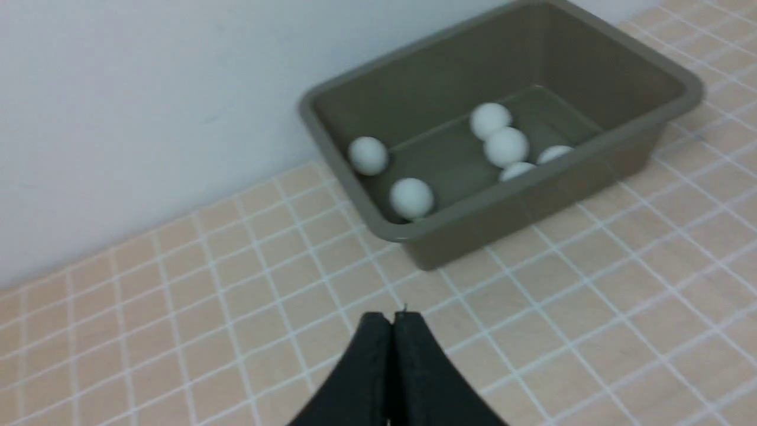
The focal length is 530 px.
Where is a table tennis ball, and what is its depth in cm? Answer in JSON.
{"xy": [366, 151], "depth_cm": 53.5}
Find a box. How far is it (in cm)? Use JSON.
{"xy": [592, 92], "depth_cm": 53.8}
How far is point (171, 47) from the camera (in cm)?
47.1
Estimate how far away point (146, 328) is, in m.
0.49
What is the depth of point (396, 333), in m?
0.10
